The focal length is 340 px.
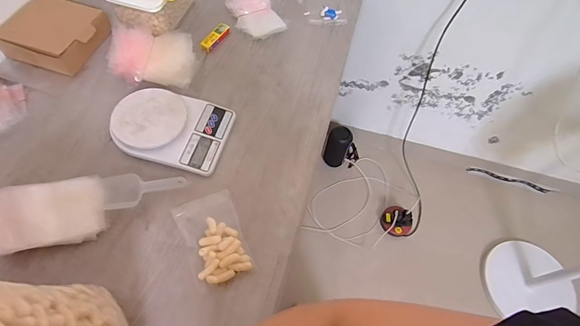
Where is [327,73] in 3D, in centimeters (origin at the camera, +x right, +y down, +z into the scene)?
(8.8, -20.5, 78.6)

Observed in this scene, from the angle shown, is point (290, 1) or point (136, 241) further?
point (290, 1)

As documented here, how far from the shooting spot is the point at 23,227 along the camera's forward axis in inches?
21.27

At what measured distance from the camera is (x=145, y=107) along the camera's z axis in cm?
66.9

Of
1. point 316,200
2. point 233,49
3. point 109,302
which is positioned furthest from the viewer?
point 316,200

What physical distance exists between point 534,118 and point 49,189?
1571 mm

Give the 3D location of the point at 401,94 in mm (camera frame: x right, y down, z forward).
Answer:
(438, -268, 1338)

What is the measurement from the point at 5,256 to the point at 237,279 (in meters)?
0.368

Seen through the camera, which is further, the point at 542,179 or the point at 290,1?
the point at 542,179

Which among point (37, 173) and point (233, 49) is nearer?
point (37, 173)

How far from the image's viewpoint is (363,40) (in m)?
1.233

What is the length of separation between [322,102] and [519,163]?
4.336 feet

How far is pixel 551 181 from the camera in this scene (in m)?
1.639

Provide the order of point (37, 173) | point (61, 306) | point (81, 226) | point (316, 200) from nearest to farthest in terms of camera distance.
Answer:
1. point (61, 306)
2. point (81, 226)
3. point (37, 173)
4. point (316, 200)

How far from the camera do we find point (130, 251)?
0.570 metres

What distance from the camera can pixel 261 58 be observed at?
798 mm

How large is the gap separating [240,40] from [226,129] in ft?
0.881

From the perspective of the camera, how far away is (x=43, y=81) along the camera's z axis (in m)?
0.755

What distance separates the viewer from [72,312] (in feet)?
1.117

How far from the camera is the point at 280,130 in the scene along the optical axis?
710 millimetres

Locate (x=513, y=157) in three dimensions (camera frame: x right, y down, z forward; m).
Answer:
(1.031, -0.025, 1.569)

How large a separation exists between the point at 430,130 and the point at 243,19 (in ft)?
3.252

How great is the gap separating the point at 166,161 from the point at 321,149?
1.000 metres
